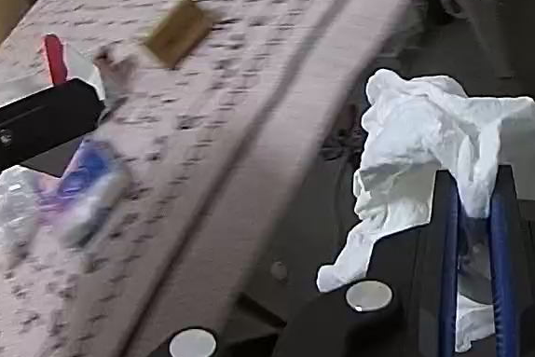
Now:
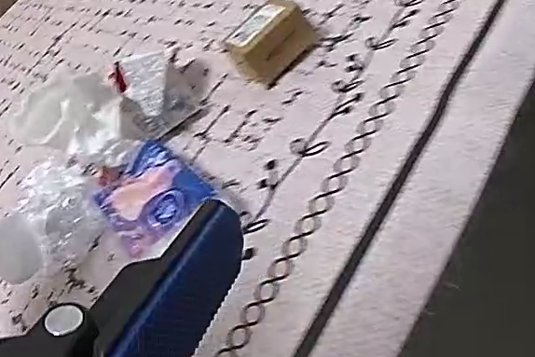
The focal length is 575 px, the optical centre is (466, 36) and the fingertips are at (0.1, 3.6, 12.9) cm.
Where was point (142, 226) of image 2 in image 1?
[54, 200]
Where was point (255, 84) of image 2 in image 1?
[162, 70]
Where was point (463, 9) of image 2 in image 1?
out of view
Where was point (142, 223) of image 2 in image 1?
[55, 197]
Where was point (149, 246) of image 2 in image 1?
[59, 216]
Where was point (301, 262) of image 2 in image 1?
[163, 223]
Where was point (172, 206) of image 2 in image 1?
[79, 181]
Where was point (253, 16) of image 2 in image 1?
[158, 10]
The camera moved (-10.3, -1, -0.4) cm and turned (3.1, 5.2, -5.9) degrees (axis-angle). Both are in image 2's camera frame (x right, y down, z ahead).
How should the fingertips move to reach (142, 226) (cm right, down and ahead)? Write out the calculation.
Same point in image 1: (54, 200)
Lens distortion: too large to triangulate
Estimated depth ≈ 22.1 cm
Right of the camera ≈ -14.7 cm
Down from the camera ≈ 8.6 cm
Offset = (right, down, depth) - fingertips = (-14.7, 8.6, 22.1) - (0.1, 3.6, 12.9) = (-14.8, 5.0, 9.2) cm
Between the fingers? no
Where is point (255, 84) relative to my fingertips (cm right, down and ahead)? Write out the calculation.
Same point in image 1: (162, 70)
Lens distortion: too large to triangulate
Estimated depth ≈ 31.8 cm
Right of the camera ≈ -12.2 cm
Down from the camera ≈ 2.8 cm
Offset = (right, down, depth) - fingertips = (-12.2, 2.8, 31.8) - (0.1, 3.6, 12.9) = (-12.3, -0.8, 18.9) cm
Between the fingers? no
